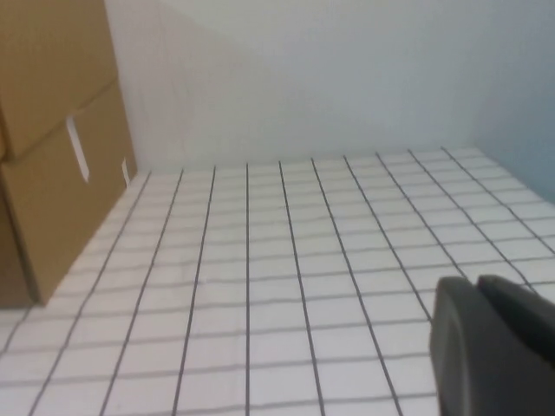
estimated depth of the box @ x=52, y=173: 499 millimeters
the surface at x=450, y=45 z-depth: 719 millimeters
the plain white wall @ x=347, y=78 observed depth: 735 millimeters
